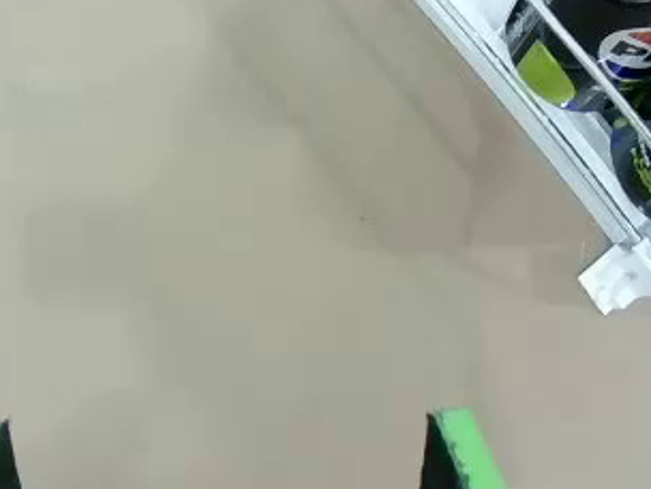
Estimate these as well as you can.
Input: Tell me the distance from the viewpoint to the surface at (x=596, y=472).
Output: ~26.0 centimeters.
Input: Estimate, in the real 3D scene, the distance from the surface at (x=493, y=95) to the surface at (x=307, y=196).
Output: ~7.7 centimeters.
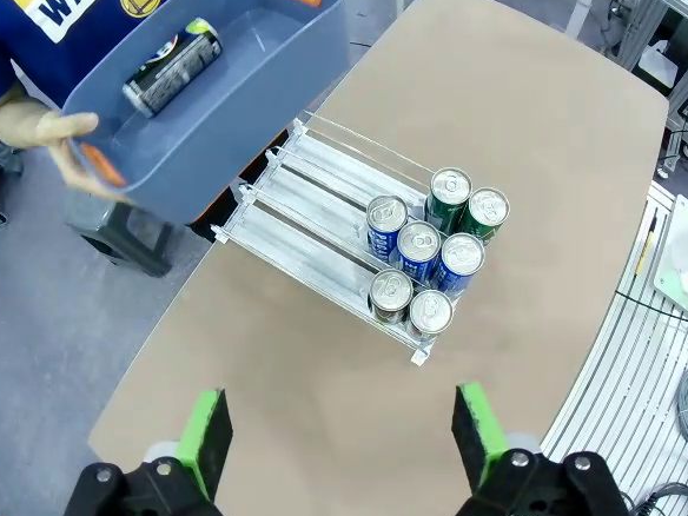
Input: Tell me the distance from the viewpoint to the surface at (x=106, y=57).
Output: ~37.4 centimeters.
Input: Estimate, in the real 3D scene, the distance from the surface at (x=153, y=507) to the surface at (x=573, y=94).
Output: ~87.0 centimeters.
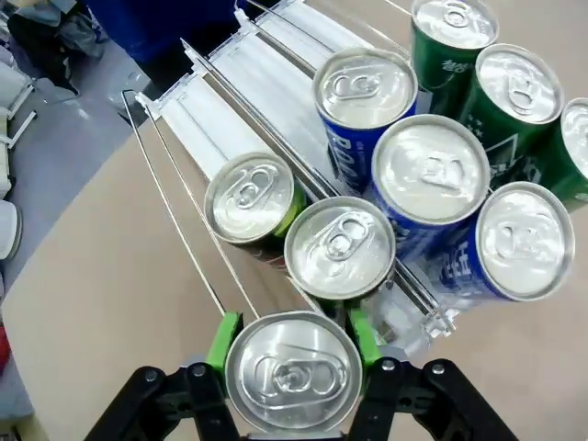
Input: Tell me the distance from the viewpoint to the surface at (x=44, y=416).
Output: ~32.0 centimeters.
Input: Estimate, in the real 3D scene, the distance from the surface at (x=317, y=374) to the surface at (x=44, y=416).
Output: ~49.3 centimeters.
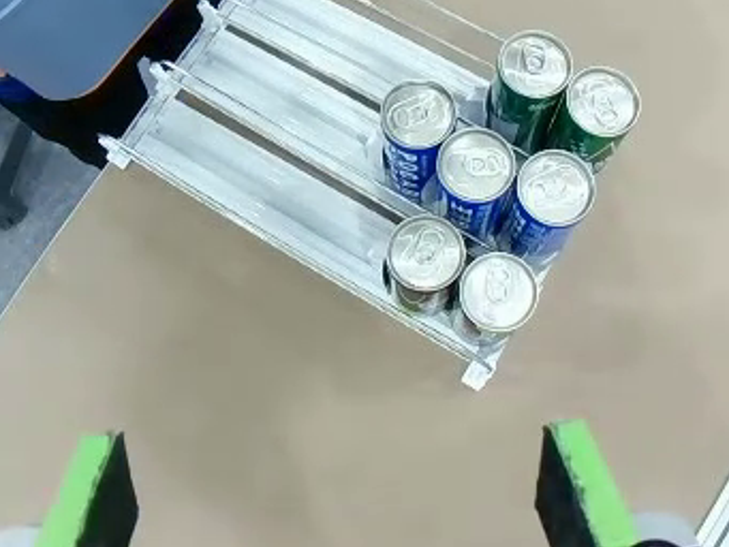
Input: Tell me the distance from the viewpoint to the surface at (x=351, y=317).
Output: ~62.4 centimeters.
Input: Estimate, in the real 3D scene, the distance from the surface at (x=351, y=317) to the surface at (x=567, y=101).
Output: ~24.6 centimeters.
